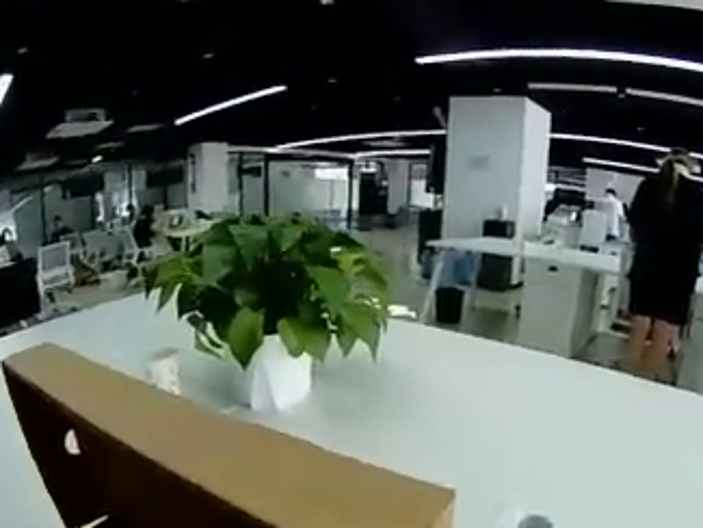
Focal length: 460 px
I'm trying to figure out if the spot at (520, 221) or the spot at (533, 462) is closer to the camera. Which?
The spot at (533, 462)
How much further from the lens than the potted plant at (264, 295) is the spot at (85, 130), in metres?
4.355m
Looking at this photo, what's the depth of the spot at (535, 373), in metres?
0.832m
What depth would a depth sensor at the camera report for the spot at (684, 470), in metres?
0.465m
